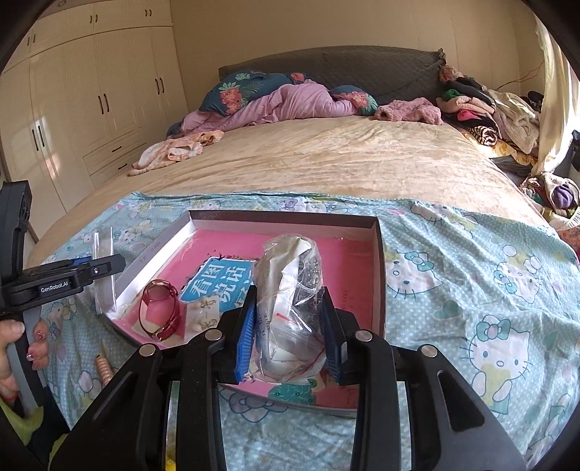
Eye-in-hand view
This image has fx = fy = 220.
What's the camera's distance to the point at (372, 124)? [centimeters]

That's 96.8 cm.

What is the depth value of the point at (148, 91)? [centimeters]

173.7 cm or so.

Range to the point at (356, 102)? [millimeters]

That's 1161 mm.

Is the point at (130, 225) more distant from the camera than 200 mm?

Yes

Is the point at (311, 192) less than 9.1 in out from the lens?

No

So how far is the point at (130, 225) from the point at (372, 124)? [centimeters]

110.9 cm

